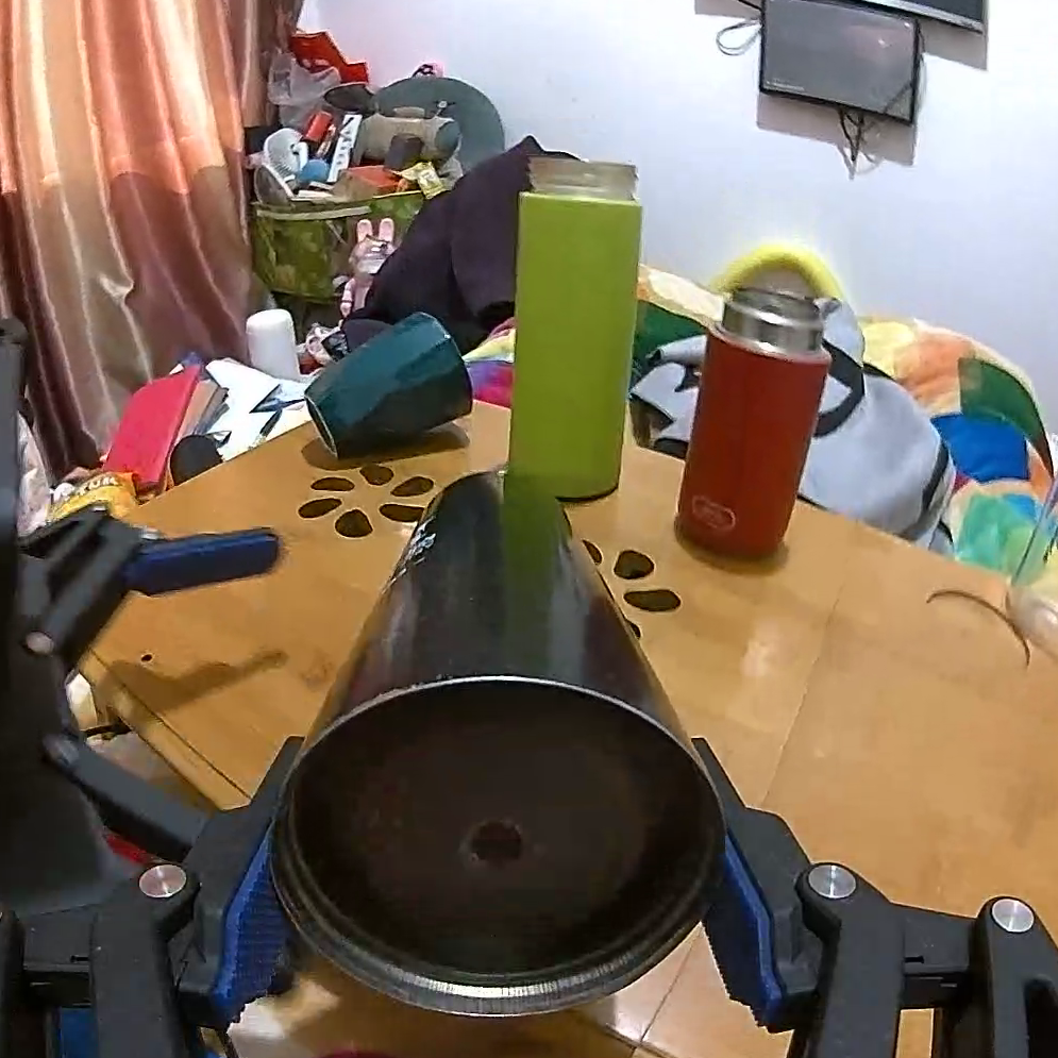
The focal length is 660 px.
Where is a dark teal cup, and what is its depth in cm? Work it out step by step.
Pixel: (388, 393)
Endpoints: (316, 429), (459, 354)
Apparent span = sqrt((459 - 316)^2 + (429 - 354)^2) = 161 px
Real span: about 9.4 cm
Depth = focal length * real span / apparent span = 660 * 9.4 / 161 = 38.5 cm
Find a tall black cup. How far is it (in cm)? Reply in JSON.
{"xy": [494, 734], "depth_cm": 9.4}
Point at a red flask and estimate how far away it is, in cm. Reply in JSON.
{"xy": [755, 436], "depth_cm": 27.5}
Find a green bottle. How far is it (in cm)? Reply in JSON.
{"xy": [574, 340], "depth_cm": 30.5}
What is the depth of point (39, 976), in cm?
5.7
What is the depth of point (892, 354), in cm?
78.8
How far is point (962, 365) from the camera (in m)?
0.705
